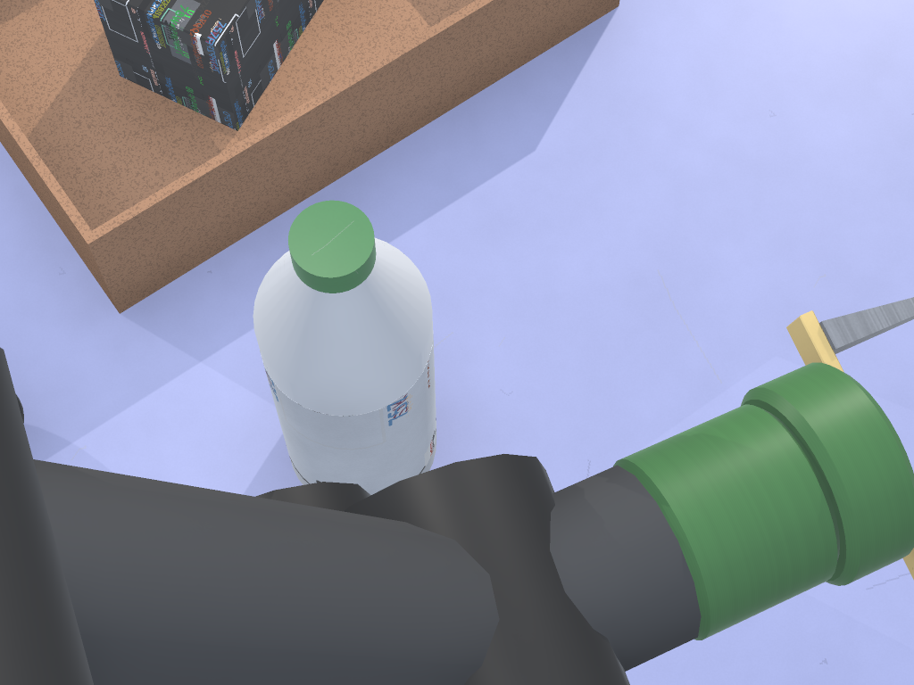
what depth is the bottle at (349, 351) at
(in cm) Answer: 61.8 centimeters
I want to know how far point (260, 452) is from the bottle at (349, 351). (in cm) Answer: 17.4 centimeters
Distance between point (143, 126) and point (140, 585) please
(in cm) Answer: 44.7 centimeters
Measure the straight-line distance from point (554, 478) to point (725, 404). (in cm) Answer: 8.8 centimeters
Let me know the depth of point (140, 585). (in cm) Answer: 43.5 centimeters
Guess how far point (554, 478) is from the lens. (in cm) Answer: 77.3 centimeters
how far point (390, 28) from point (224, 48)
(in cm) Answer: 11.6 centimeters
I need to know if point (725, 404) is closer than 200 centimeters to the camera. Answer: yes
